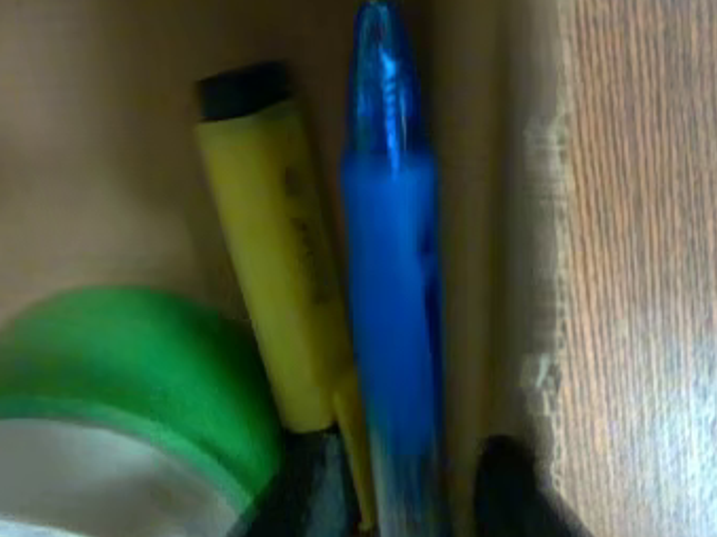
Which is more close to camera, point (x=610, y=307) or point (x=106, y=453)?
Point (x=106, y=453)
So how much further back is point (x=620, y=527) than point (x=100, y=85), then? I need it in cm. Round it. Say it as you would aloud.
Five centimetres
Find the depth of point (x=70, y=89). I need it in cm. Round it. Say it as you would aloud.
Sixteen centimetres
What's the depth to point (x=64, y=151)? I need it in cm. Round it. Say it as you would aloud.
Seventeen centimetres
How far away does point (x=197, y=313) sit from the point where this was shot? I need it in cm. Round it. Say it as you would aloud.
Eighteen centimetres
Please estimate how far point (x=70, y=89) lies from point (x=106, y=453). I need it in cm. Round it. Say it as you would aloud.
Eight centimetres
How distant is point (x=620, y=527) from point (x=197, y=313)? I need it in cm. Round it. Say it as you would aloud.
Fourteen centimetres
